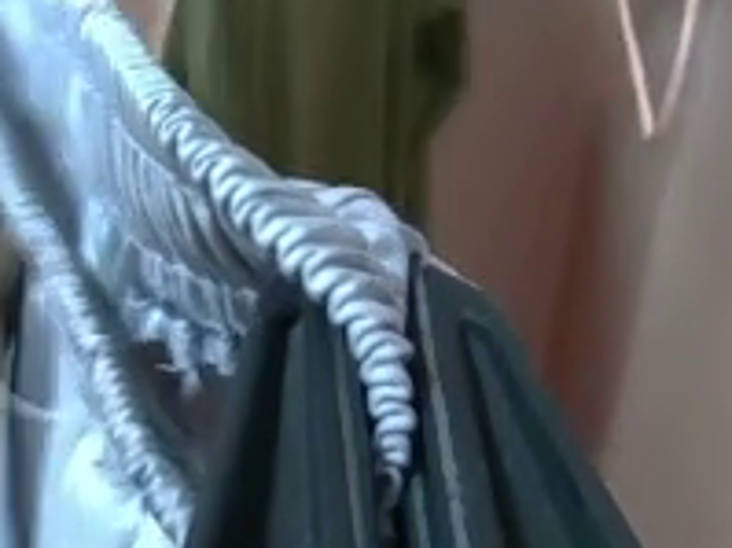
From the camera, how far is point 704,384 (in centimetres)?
74.7

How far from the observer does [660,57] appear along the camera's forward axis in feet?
2.212

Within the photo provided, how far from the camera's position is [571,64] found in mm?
696

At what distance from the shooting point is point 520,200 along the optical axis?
0.745 metres

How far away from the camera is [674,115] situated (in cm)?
68.3

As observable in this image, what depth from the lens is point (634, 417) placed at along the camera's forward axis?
0.774 metres

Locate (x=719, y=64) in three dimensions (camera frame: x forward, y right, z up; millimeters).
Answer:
(662, 188, 111)

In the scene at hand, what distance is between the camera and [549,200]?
73.7 cm

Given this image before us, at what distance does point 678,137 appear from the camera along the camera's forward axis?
68.8 cm

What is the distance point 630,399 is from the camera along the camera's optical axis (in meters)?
0.770
